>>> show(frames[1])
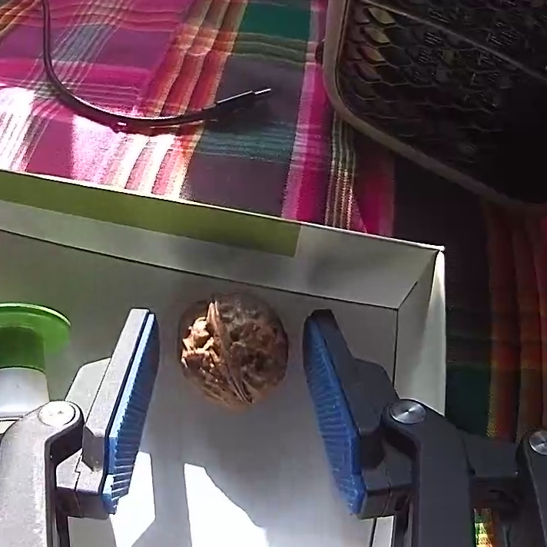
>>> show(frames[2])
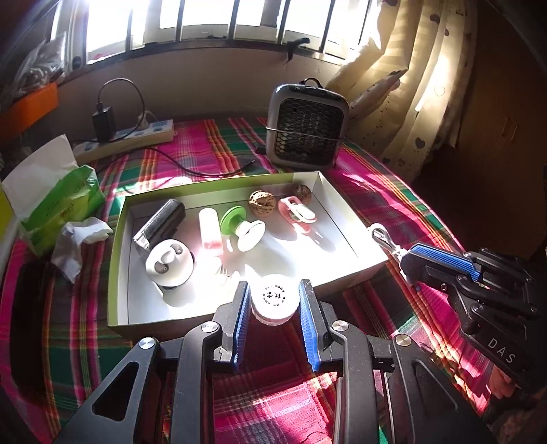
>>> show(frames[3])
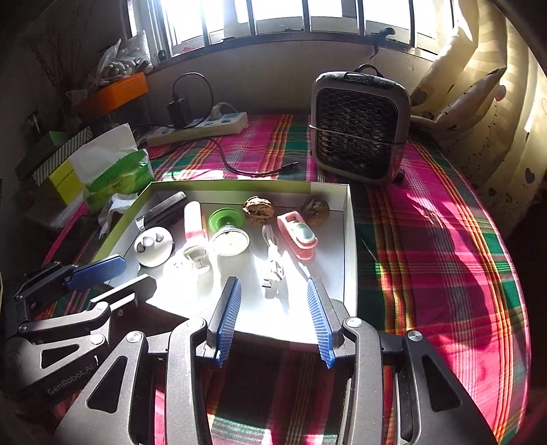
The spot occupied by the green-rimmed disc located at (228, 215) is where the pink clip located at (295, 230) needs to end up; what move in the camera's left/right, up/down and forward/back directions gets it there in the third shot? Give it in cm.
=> left 5.9 cm, up 1.4 cm, forward 1.4 cm
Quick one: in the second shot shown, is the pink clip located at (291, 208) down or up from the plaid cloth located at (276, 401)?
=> up
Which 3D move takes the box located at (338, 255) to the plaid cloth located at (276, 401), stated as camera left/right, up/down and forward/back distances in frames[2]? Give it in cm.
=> left 6.9 cm, down 10.0 cm, back 10.0 cm
